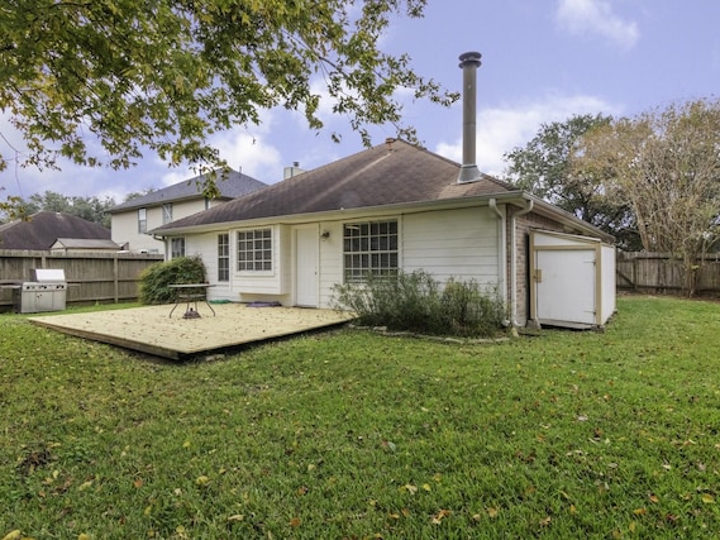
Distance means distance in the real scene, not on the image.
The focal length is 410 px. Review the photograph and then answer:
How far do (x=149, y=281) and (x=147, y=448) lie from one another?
10868 millimetres

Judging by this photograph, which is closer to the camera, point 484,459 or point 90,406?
point 484,459

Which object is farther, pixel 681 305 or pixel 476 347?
pixel 681 305

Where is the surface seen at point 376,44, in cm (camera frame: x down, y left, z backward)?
(-324, -24, -593)

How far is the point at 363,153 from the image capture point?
1331 cm

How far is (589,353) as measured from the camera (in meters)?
5.71

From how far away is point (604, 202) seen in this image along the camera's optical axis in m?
20.0

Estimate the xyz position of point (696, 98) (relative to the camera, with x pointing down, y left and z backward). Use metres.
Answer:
(-6.73, -13.16, -15.60)

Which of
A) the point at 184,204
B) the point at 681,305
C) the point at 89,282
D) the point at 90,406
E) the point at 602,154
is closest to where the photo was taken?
the point at 90,406

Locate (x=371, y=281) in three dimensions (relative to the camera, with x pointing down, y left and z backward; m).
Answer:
(0.22, -0.23, -8.02)

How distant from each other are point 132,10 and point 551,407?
5280mm

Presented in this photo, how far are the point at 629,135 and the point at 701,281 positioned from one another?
663cm

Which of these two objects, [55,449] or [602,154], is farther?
[602,154]

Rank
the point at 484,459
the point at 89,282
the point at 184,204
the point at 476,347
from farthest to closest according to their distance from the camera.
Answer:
the point at 184,204 → the point at 89,282 → the point at 476,347 → the point at 484,459

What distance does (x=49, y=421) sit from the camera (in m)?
3.87

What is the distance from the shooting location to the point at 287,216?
33.5 ft

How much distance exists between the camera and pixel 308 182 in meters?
12.5

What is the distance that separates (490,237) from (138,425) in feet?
20.6

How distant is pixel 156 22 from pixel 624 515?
5.42 meters

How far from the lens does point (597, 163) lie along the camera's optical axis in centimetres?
1806

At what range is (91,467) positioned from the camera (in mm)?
3078

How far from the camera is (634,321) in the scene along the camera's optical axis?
866cm

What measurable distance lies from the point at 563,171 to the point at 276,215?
18873 millimetres
